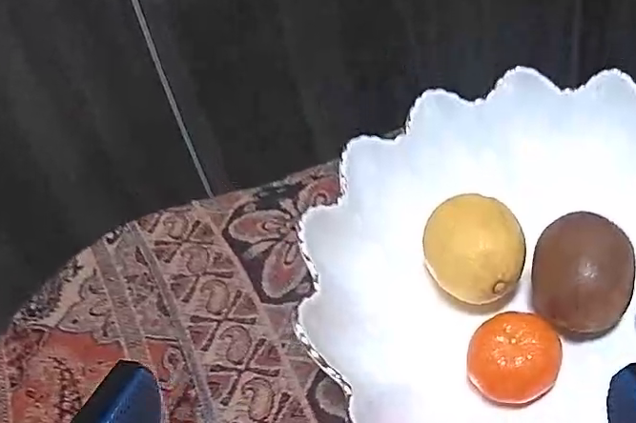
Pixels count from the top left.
Tell me whether the kiwi at (x=584, y=273) is left or right of the lemon at (x=474, y=247) in the image.
right
On screen, must the mandarin at (x=515, y=356) move down or up to reach the lemon at (x=474, y=247)?
up
Is the lemon at (x=474, y=247) more than 10 cm in width? Yes or no?
No
